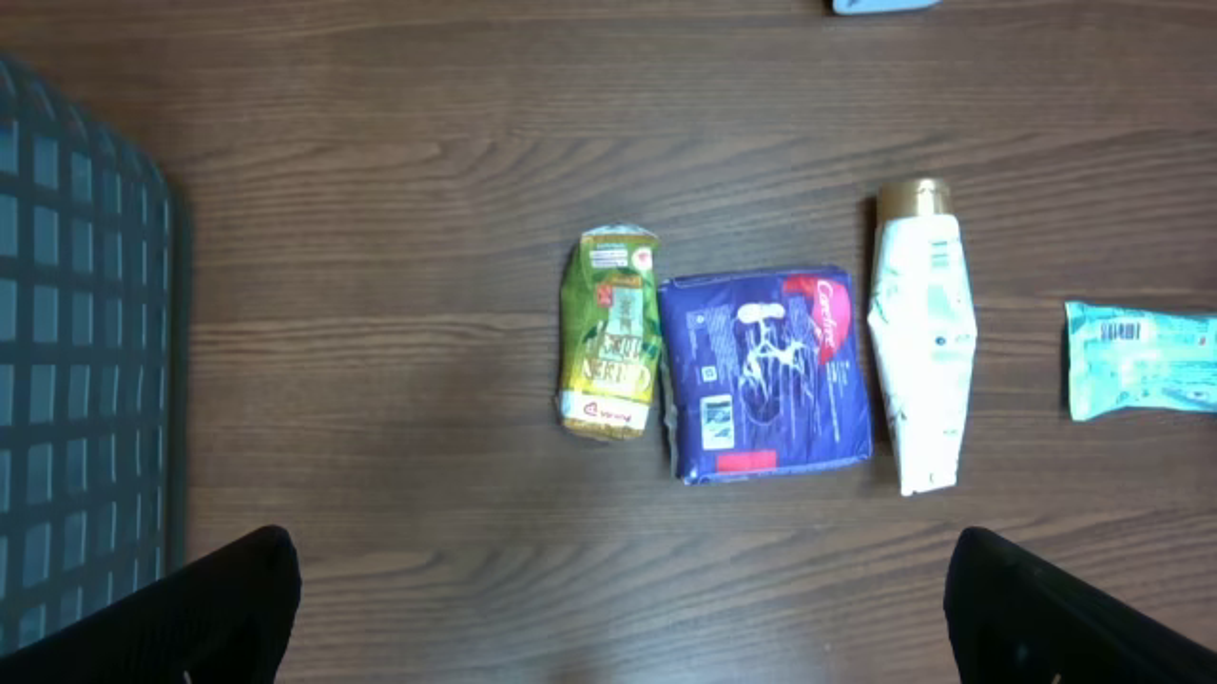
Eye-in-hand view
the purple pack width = 12.0 cm
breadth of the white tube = 6.4 cm
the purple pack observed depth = 37.6 cm
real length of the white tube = 20.9 cm
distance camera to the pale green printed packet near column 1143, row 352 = 42.7 cm
